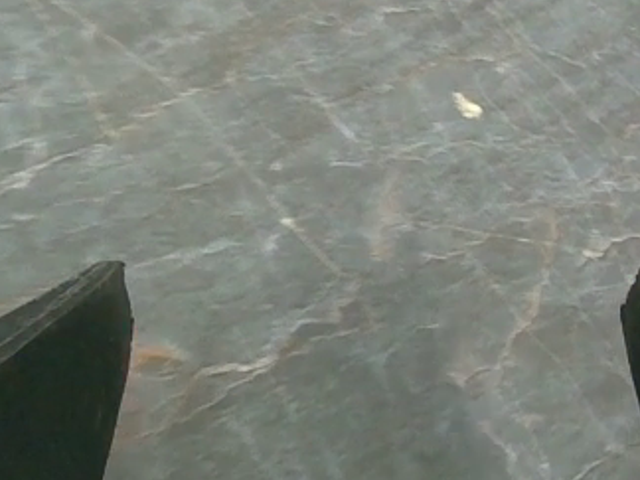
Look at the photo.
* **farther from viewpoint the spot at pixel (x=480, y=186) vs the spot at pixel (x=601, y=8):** the spot at pixel (x=601, y=8)
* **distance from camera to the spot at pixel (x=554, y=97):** 27 cm
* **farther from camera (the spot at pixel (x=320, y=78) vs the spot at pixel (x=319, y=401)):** the spot at pixel (x=320, y=78)
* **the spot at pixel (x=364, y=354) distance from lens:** 21 cm
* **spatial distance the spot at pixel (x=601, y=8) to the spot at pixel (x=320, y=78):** 11 cm
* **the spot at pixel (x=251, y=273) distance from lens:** 22 cm
